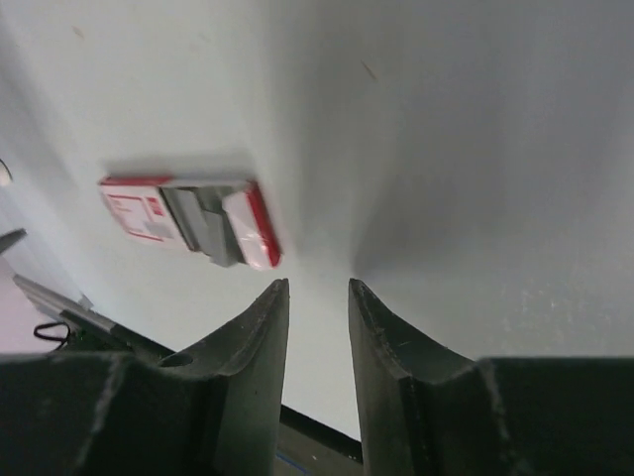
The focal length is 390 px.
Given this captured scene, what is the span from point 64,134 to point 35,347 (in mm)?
657

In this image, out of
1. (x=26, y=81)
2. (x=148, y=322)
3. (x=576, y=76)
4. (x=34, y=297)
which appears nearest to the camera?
(x=576, y=76)

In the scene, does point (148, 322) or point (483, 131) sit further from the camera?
point (148, 322)

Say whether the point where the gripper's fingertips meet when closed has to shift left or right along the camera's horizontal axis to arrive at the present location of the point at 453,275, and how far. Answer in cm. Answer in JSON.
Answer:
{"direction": "right", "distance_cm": 4.2}

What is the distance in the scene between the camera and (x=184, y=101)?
5.84 inches

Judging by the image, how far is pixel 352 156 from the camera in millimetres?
116

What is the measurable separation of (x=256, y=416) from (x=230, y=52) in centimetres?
10.5

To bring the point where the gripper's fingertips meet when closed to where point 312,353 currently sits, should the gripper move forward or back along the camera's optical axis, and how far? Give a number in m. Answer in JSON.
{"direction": "forward", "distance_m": 0.052}

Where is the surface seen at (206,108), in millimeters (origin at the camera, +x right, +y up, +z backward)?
(-43, 49, -143)

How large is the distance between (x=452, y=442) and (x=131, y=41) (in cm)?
16.8

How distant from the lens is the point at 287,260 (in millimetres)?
167

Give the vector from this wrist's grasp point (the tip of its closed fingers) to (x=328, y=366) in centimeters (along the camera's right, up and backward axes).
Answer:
(0.5, -4.8, -4.9)

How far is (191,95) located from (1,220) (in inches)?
18.78

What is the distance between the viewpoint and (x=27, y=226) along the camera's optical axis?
1.356 ft

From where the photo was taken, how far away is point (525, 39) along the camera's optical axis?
7.4cm

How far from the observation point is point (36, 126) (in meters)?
0.247

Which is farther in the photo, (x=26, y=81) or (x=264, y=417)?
(x=26, y=81)

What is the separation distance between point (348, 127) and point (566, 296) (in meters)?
0.074

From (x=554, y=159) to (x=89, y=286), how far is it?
0.428 m

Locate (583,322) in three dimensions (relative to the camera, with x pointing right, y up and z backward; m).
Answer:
(0.069, -0.022, -0.101)

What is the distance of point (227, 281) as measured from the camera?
21.2cm

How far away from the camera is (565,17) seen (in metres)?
0.069

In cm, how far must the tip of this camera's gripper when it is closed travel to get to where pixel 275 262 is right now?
2.3

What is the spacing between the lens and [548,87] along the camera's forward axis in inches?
3.02

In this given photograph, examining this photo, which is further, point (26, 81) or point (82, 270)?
point (82, 270)

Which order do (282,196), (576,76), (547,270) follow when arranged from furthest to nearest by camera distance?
(282,196) > (547,270) > (576,76)

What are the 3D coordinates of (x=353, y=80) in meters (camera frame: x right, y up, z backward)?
(0.008, 0.042, -0.102)
